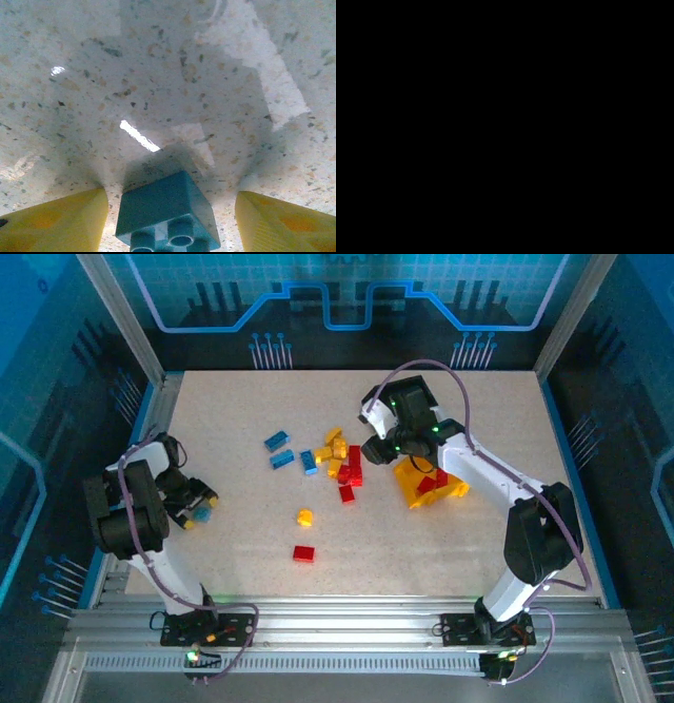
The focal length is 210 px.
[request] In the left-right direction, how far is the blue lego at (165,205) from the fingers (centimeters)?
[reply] 0.2 cm to the left
